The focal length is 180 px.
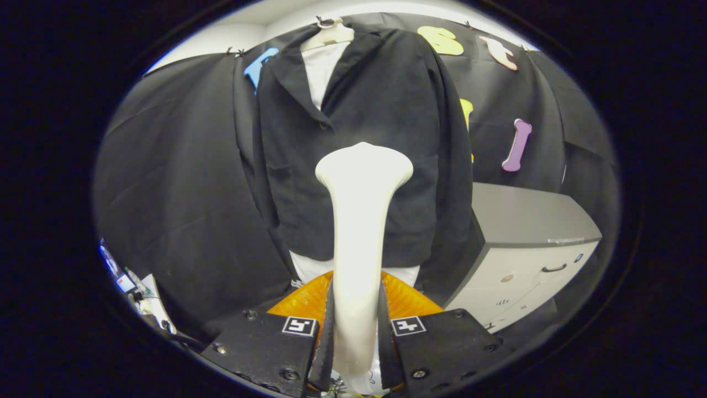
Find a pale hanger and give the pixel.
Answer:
(328, 34)

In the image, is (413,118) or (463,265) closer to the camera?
(413,118)

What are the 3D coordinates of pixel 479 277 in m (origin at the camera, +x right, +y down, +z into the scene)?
(0.264, 0.191, 0.287)

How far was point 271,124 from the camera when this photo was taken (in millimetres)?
312

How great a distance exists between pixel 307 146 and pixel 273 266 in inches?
45.65

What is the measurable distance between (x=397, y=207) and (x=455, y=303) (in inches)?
14.46

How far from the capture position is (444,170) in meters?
0.289

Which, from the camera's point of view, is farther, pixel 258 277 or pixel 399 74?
pixel 258 277

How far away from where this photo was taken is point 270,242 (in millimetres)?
1068

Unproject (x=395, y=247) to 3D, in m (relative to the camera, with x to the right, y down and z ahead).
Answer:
(0.070, 0.099, 0.319)

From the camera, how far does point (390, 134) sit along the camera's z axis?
0.869ft

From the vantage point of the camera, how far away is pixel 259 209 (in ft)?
3.156

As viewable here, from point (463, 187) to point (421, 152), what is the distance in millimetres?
107

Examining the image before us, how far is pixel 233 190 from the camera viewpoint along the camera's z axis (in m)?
0.800

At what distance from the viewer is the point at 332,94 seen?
0.257 meters

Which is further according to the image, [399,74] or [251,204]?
[251,204]

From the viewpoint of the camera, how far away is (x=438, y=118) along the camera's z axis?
246mm

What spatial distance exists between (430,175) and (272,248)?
1.153 meters
